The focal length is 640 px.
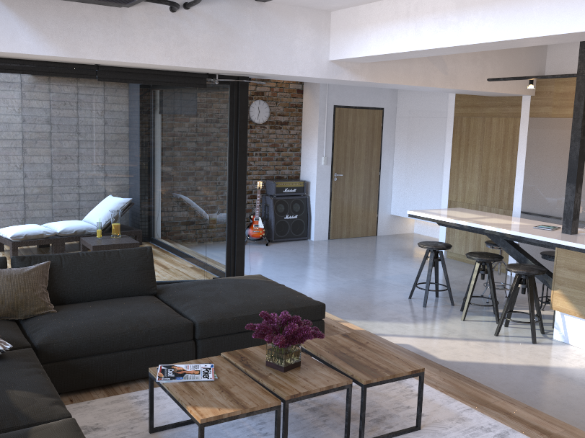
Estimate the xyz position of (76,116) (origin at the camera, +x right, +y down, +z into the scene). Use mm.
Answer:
(-1976, -942, 5875)

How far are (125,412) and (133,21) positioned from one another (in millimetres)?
3050

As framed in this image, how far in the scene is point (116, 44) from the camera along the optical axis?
16.4 feet

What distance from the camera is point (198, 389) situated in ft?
9.91

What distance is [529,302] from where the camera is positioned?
5570mm

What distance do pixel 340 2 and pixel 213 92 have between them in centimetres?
149

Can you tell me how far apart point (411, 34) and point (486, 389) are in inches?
109

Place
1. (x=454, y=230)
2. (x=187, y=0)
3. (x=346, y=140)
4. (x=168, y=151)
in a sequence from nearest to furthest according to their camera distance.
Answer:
(x=187, y=0) < (x=168, y=151) < (x=454, y=230) < (x=346, y=140)

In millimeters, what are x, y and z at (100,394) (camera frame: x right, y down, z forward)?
(-1126, 1031, 3761)

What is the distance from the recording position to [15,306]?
3.93 metres

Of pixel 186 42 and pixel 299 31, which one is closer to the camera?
pixel 186 42

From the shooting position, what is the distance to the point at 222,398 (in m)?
2.93

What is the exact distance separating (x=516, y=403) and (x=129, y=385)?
2429 mm

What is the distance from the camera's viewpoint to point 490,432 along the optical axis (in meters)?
3.43

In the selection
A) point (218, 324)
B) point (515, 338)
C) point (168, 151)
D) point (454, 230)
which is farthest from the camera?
point (454, 230)

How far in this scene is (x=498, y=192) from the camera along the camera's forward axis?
820 cm

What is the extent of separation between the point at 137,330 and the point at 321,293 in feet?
10.9

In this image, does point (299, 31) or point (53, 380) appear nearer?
point (53, 380)

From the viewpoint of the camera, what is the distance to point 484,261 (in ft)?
19.7

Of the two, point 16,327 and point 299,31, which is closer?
point 16,327

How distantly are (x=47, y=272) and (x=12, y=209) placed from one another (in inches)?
77.2

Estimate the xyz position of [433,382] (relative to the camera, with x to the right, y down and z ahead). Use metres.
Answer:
(0.90, 1.05, 4.09)

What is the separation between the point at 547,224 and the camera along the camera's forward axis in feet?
20.9
